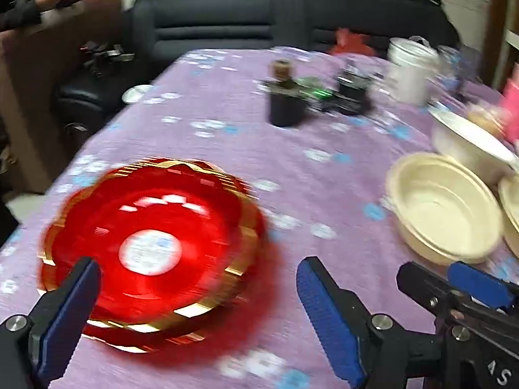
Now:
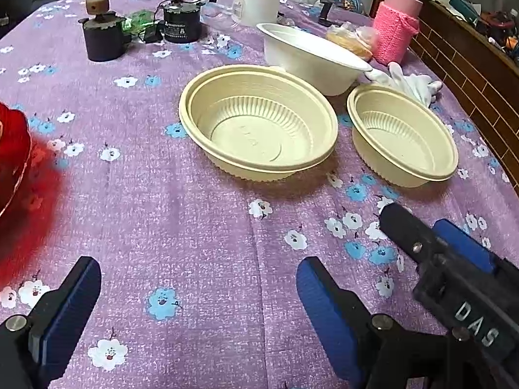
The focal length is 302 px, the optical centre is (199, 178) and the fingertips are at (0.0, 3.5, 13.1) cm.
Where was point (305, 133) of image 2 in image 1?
[471, 221]
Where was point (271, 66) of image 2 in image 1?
[445, 156]
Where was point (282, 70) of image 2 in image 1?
[456, 162]
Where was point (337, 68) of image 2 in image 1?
[496, 162]
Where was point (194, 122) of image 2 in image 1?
[399, 210]
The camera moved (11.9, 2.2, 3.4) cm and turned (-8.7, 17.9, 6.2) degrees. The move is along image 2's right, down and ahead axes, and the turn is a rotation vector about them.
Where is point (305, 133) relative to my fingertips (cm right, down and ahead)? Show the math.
In image 1: (471, 221)
Lens distortion: too large to triangulate
Depth ~ 29.7 cm
Right of the camera ~ 11.0 cm
Down from the camera ~ -4.7 cm
Offset = (right, down, depth) - fingertips = (11.0, -4.7, 29.7) - (0.0, 3.5, 13.1) = (11.0, -8.2, 16.6) cm
Is that point where the fingertips would close? no
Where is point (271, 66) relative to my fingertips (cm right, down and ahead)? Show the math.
In image 1: (445, 156)
Lens distortion: too large to triangulate
Depth ~ 32.2 cm
Right of the camera ~ 8.3 cm
Down from the camera ~ -12.8 cm
Offset = (right, down, depth) - fingertips = (8.3, -12.8, 32.2) - (0.0, 3.5, 13.1) = (8.3, -16.3, 19.1) cm
Is that point where the fingertips would close? no
